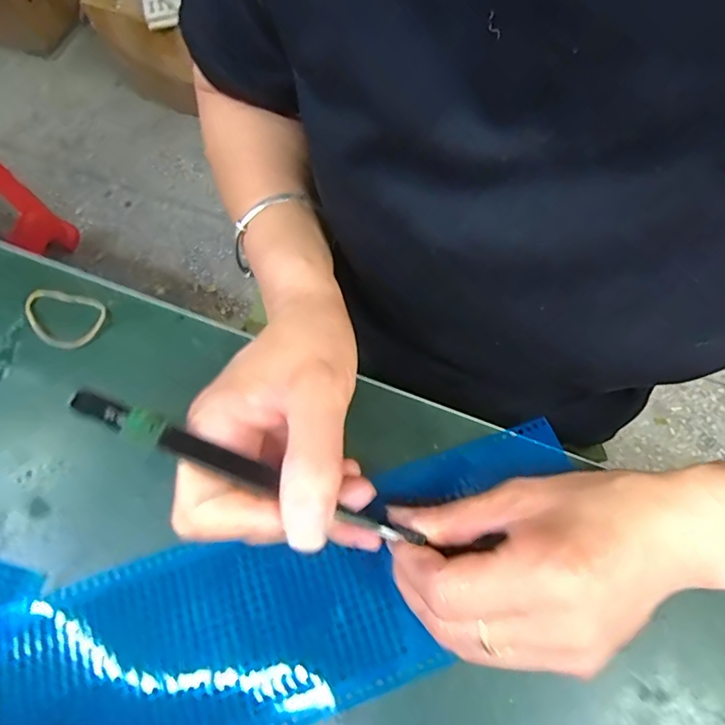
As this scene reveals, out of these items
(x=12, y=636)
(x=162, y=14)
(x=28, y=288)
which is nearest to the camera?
(x=12, y=636)

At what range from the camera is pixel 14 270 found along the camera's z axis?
0.303 meters

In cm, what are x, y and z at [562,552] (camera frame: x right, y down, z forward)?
(7.1, 6.7, 17.8)

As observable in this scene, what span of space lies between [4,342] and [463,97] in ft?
0.888

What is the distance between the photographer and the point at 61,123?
137.1 cm

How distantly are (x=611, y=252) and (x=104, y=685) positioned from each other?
285mm

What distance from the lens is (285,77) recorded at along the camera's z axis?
28.4cm

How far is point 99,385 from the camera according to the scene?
272 mm

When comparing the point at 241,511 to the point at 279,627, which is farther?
the point at 279,627

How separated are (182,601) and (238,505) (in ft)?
0.288

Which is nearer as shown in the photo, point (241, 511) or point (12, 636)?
point (241, 511)

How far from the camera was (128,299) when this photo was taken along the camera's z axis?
293mm

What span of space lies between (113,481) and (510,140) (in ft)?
0.788

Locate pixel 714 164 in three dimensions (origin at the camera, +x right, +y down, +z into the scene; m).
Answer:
(0.122, -0.068, 0.172)

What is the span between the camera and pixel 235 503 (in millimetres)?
179

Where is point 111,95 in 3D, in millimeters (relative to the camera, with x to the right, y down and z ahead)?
(-694, -738, 1380)

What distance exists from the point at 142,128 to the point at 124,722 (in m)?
1.528

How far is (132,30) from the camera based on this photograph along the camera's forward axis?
1.303 meters

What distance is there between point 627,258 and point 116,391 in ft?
0.850

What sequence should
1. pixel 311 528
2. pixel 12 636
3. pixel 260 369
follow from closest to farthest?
pixel 311 528 < pixel 260 369 < pixel 12 636

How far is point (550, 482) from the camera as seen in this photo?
21.3 cm

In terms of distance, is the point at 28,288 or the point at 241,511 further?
the point at 28,288

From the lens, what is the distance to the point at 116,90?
1.374m
